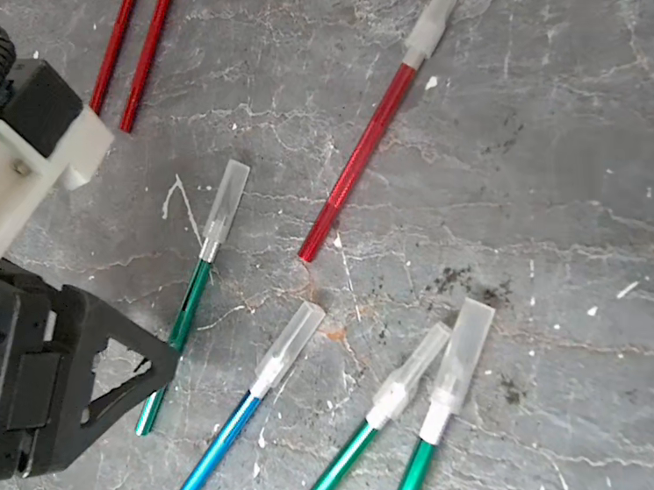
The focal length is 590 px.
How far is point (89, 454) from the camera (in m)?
0.340
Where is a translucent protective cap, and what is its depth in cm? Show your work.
Pixel: (229, 188)
Opposite edges: (205, 260), (239, 162)
Apparent size = sqrt((239 - 205)^2 + (260 - 162)^2) = 104 px
True size: about 5.2 cm
Depth = focal length * true size / apparent size = 590 * 5.2 / 104 = 29.5 cm
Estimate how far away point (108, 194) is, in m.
0.373
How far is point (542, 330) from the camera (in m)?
0.215
